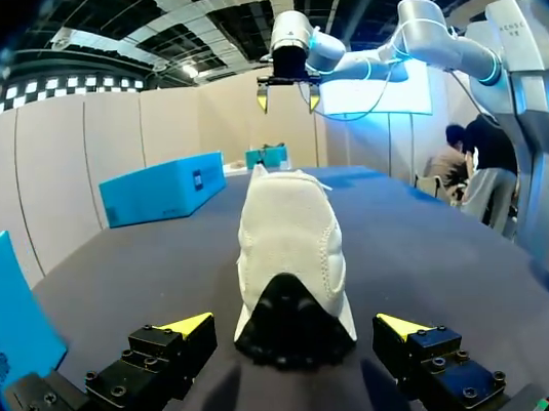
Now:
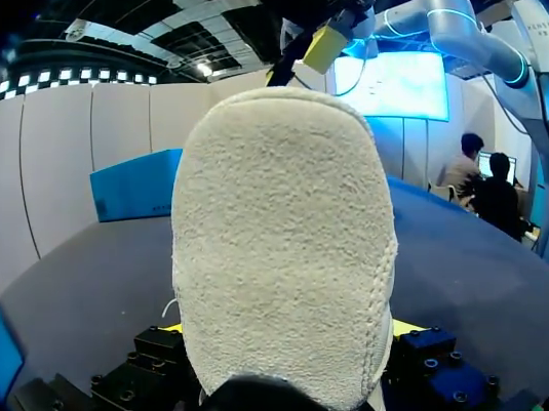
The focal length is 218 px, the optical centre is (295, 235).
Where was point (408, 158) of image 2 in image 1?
[395, 151]
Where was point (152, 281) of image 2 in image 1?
[182, 268]
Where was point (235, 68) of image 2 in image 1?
[221, 67]
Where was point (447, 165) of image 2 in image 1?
[433, 156]
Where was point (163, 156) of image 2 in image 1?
[172, 166]
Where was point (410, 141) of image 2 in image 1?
[397, 135]
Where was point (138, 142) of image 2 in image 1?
[130, 150]
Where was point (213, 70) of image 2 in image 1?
[199, 71]
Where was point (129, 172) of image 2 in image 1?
[140, 181]
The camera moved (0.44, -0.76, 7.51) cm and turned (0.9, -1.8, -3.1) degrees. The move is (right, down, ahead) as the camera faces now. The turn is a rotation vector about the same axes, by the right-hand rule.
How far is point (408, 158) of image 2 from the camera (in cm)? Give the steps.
Same point in image 1: (395, 151)
Lens distortion: too large to triangulate
Estimated depth ≈ 186.0 cm
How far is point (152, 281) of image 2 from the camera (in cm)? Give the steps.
Same point in image 1: (182, 268)
Lens distortion: too large to triangulate
Estimated depth ≈ 18.8 cm
